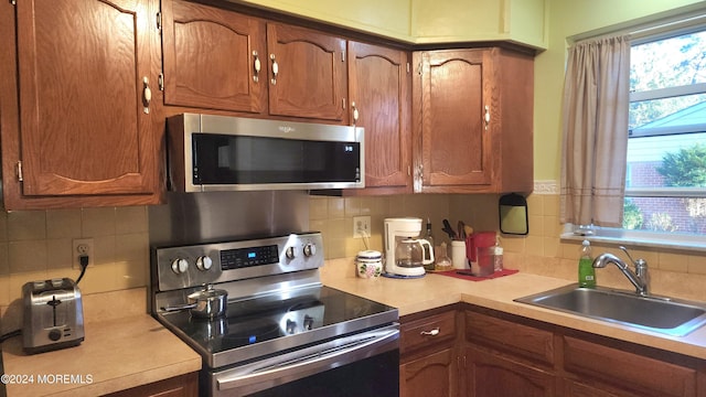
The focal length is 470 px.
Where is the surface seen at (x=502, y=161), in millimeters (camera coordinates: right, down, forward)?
(717, -177, 2254)

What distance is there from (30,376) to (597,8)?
2594 millimetres

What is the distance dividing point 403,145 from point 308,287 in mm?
807

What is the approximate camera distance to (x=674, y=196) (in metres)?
2.05

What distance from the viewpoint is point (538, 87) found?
95.3 inches

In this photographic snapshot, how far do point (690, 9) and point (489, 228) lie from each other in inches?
52.7

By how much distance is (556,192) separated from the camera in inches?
93.0

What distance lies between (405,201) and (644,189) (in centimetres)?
115

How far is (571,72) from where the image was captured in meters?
2.29

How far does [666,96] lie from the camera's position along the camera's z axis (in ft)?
6.81

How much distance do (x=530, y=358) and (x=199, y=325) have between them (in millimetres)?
1264

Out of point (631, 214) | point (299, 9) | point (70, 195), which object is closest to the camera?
point (70, 195)

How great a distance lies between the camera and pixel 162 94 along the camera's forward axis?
5.27ft

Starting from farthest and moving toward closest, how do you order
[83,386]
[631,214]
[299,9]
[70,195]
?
[631,214]
[299,9]
[70,195]
[83,386]

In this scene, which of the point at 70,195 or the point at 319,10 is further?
the point at 319,10

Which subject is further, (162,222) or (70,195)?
(162,222)

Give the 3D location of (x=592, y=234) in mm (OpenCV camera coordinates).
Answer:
(1173, 175, 2295)

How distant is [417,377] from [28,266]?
150cm

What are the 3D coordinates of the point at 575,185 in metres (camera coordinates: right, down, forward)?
(1.07, -0.06, 2.27)

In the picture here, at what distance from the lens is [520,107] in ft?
7.73

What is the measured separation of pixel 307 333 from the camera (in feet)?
5.05

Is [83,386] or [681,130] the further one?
[681,130]

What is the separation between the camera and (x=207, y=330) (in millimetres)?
1561
